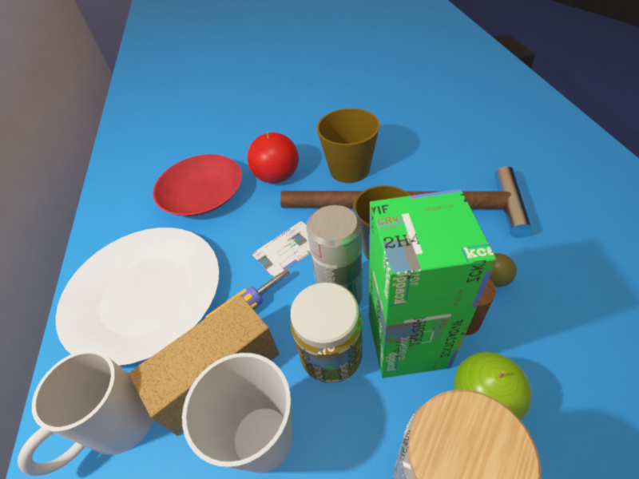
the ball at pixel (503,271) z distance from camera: 43.9 cm
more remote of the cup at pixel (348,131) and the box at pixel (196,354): The cup
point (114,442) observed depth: 36.6 cm
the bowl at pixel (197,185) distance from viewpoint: 62.8 cm
